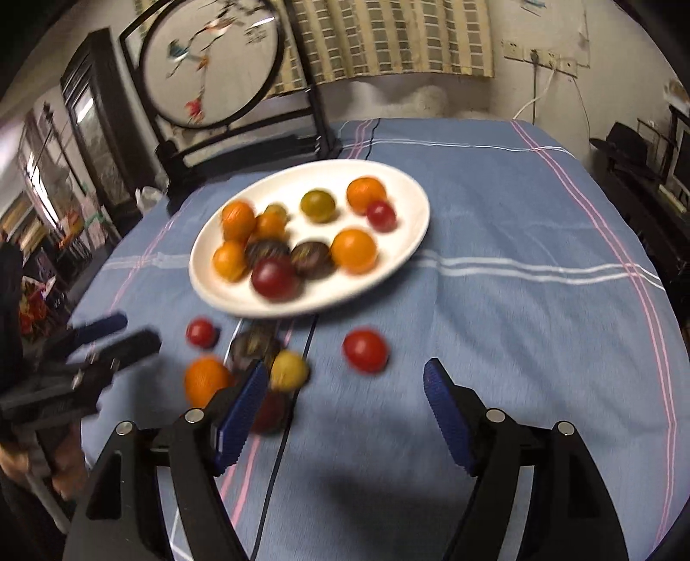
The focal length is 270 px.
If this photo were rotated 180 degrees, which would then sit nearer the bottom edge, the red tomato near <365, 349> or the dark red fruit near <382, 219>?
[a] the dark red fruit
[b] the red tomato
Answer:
a
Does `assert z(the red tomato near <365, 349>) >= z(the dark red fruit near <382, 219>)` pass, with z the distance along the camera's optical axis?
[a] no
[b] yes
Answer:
a
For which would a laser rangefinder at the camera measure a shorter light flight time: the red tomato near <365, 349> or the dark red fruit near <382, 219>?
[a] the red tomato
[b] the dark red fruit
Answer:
a
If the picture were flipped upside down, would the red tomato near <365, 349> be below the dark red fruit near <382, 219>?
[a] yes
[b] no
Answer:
b
